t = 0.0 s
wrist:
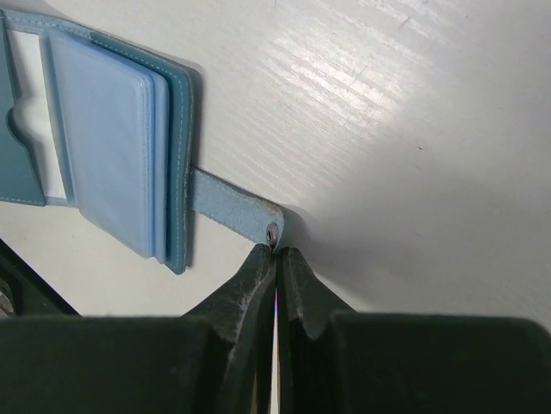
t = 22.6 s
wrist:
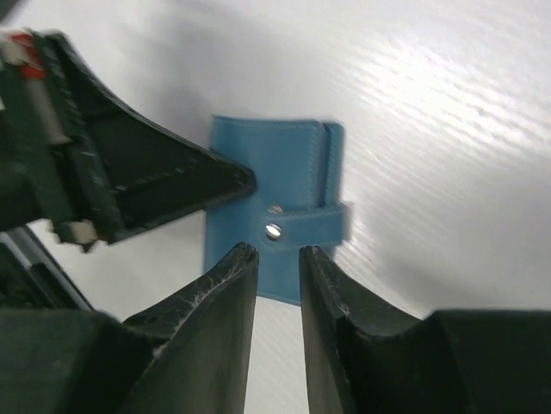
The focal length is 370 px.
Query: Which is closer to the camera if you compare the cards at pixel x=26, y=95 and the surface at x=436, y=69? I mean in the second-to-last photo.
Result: The surface at x=436, y=69.
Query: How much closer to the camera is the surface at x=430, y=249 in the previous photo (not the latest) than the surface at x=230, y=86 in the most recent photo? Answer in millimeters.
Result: 116 mm.
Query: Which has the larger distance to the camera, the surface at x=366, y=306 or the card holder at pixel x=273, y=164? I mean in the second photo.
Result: The card holder at pixel x=273, y=164.
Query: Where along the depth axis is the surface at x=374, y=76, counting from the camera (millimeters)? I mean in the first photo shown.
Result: 107 mm.
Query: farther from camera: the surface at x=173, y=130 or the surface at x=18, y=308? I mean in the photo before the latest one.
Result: The surface at x=18, y=308.
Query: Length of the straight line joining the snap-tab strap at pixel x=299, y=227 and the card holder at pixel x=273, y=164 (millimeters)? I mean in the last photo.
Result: 40 mm.
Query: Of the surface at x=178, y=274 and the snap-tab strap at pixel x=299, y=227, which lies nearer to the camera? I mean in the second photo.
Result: The snap-tab strap at pixel x=299, y=227.
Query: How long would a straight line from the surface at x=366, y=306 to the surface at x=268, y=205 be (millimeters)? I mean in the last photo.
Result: 140 mm.
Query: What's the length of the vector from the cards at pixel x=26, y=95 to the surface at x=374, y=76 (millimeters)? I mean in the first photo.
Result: 160 mm.
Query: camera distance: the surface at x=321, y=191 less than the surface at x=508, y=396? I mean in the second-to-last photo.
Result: No.
